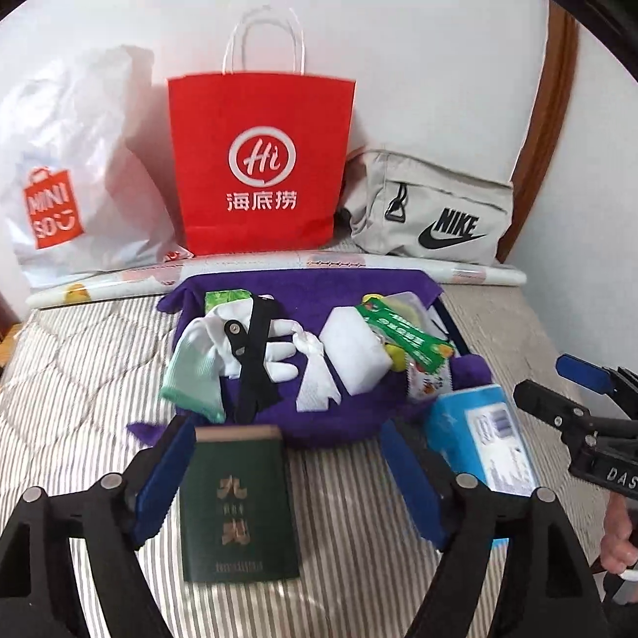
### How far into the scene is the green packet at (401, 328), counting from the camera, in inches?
12.8 in

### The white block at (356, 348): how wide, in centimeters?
5.8 cm

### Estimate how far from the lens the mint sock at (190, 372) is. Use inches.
10.1 in

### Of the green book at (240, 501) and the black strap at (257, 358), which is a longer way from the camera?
the black strap

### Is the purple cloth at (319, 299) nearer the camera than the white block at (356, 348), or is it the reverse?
the white block

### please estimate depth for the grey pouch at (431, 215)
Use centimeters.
40.0 cm

